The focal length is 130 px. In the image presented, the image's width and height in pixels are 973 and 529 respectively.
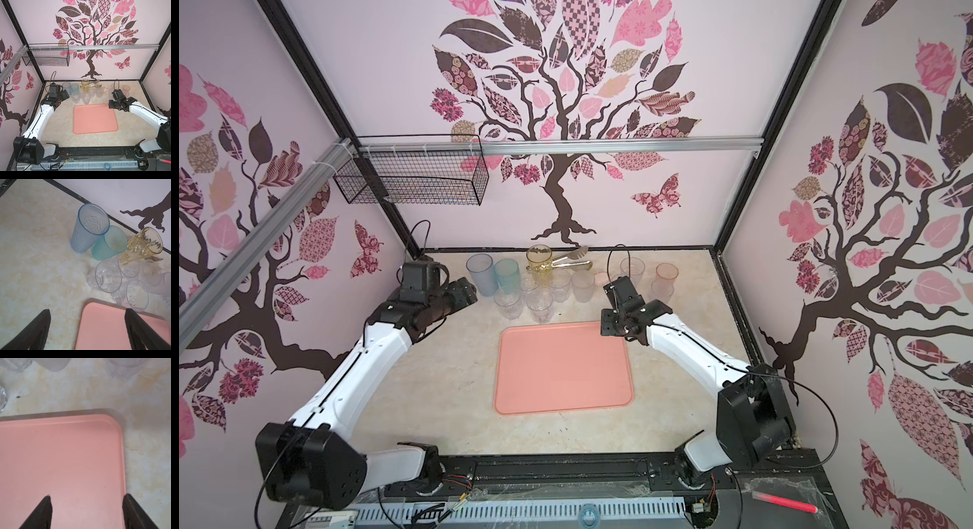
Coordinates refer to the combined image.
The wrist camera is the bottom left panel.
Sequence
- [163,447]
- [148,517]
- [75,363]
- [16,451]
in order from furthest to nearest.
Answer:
[16,451]
[75,363]
[163,447]
[148,517]

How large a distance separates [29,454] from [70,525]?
0.136 m

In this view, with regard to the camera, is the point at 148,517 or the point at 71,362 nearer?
the point at 148,517

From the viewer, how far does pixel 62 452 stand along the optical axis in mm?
232

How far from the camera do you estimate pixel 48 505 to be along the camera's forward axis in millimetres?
92

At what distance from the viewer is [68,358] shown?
0.221 meters

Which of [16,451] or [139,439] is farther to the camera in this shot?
[16,451]

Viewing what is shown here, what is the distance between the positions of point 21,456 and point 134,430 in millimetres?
208

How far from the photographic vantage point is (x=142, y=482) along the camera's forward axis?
8.38 inches

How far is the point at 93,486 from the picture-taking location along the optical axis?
0.224 metres

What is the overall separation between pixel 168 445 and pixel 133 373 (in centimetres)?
12.3

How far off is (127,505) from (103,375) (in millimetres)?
201

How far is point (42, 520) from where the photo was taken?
0.082 metres

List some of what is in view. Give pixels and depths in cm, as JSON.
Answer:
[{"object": "flat salmon-pink tray", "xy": [28, 458], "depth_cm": 24.5}]

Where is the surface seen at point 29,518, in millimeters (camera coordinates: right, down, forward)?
(-31, 38, 77)

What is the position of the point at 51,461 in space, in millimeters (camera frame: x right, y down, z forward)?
(-60, 28, 236)

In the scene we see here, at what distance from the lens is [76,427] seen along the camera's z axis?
22.6 cm

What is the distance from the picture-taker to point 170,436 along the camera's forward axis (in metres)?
0.203
